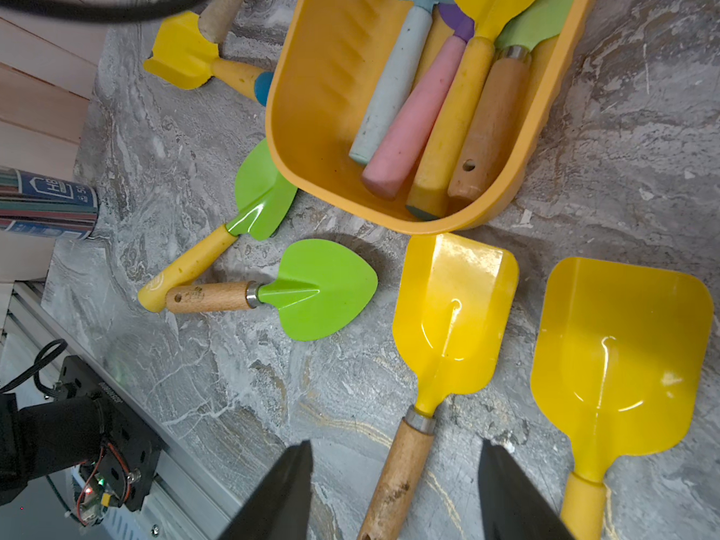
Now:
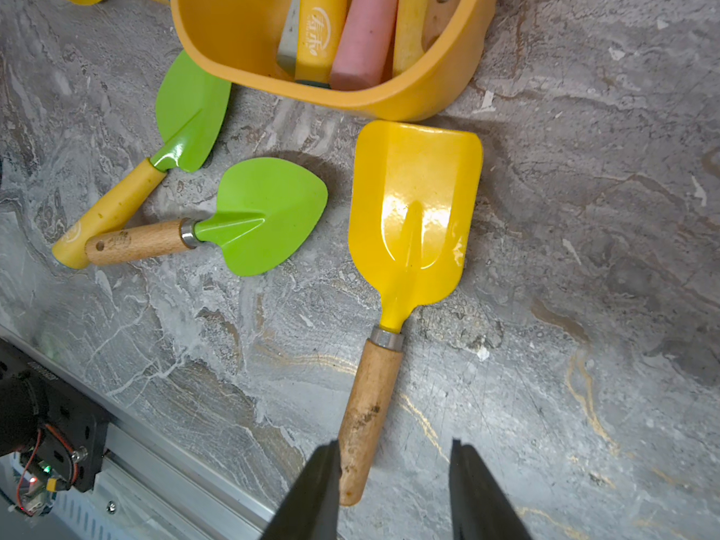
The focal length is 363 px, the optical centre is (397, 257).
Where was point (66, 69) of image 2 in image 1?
[163, 136]
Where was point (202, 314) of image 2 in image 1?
[255, 366]
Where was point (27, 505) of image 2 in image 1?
[82, 515]
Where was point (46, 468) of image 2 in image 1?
[101, 481]
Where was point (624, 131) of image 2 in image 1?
[651, 264]
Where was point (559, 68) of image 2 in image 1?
[593, 199]
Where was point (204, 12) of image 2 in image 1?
[291, 128]
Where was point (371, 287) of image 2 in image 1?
[409, 368]
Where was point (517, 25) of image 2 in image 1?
[556, 156]
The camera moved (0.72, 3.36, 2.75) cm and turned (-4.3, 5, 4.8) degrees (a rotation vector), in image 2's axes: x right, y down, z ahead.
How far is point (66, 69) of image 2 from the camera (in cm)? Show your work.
Same point in image 1: (163, 136)
Lens distortion: small, but non-square pixels can throw off triangulation
Depth ≈ 33.5 cm
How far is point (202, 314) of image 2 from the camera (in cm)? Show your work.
Same point in image 1: (255, 366)
Lens distortion: small, but non-square pixels can throw off triangulation
Depth ≈ 27.2 cm
